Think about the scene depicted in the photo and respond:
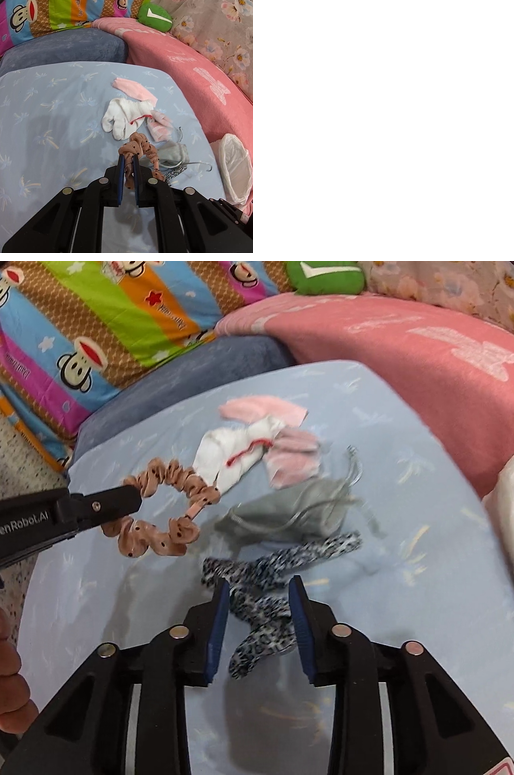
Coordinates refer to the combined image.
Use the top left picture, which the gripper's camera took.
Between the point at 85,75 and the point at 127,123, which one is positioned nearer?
the point at 127,123

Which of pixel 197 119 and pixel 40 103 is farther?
pixel 197 119

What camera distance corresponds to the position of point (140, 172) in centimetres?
8.9

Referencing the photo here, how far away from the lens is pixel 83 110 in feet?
0.79

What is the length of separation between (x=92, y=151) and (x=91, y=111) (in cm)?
8.9

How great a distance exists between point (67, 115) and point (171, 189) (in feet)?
0.74

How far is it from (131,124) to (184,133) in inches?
5.63

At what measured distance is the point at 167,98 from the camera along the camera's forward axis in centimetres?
33.2

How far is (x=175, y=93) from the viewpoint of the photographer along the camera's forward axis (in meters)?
0.36

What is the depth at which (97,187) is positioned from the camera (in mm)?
72

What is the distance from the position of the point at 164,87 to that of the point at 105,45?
0.42m

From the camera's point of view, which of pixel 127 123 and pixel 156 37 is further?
pixel 156 37

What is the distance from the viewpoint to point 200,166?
23.2 centimetres

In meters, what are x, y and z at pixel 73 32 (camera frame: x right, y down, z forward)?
(-0.356, -0.628, 0.554)

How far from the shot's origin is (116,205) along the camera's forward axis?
6.7 cm

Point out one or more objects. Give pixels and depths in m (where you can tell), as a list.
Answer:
- light blue sheet (39, 116): 0.206 m
- tan dotted scrunchie (138, 146): 0.130 m
- colourful monkey-print quilt (39, 17)
- blue-grey cushion (64, 48): 0.404 m
- pink blanket (195, 77): 0.394 m
- green plush (154, 17)

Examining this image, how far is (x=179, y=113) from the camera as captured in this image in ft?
1.02

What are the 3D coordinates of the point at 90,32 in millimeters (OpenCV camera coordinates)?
(-238, -604, 571)
